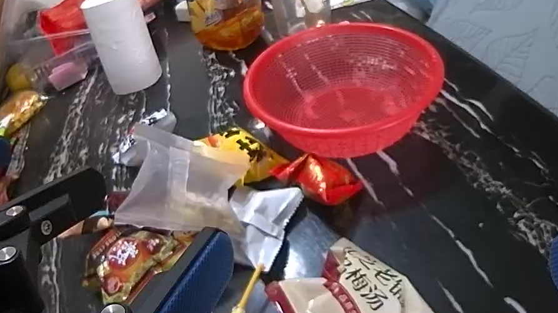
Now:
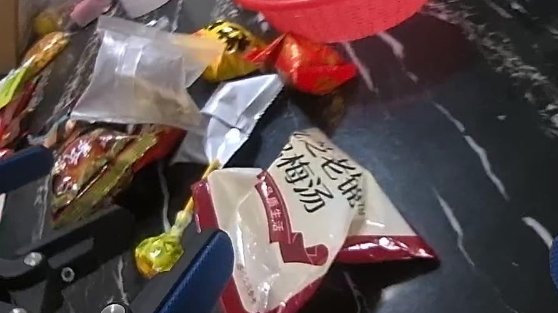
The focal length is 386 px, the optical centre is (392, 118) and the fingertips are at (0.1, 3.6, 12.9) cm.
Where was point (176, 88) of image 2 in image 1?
[220, 201]
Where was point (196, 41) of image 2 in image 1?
[224, 153]
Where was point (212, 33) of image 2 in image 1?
[231, 142]
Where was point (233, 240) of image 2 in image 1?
out of view
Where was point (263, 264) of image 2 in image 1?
out of view
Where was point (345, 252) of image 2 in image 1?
out of view
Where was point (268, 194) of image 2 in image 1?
[344, 300]
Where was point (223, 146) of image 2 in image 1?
[263, 251]
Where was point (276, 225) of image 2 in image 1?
out of view
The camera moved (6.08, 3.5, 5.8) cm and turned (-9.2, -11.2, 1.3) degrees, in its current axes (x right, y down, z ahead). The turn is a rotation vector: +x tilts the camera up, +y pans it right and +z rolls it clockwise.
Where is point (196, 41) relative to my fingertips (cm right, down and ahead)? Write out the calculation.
Match in image 1: (224, 153)
Lens distortion: too large to triangulate
Depth by eye ~ 22.1 cm
Right of the camera ~ -12.5 cm
Down from the camera ~ -5.0 cm
From the fingertips = (right, down, depth) - fingertips = (-12.5, -5.0, 22.1) - (0.1, 3.6, 12.9) = (-12.6, -8.6, 9.2) cm
Between the fingers? no
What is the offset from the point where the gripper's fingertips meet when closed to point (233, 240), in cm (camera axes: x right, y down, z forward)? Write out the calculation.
Match in image 1: out of view, so can't triangulate
Depth by eye ~ 13.5 cm
Right of the camera ~ -6.1 cm
Down from the camera ~ 4.7 cm
From the fingertips = (right, down, depth) - fingertips = (-6.1, 4.7, 13.5) - (0.1, 3.6, 12.9) = (-6.2, 1.1, 0.6) cm
Between the fingers? no
